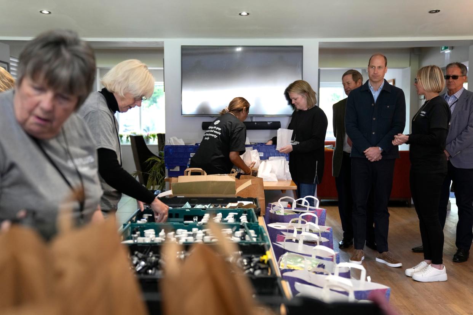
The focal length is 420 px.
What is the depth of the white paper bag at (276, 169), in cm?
377.5
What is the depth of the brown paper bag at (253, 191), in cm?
265.2
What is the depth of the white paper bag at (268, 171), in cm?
370.3
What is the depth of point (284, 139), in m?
4.008
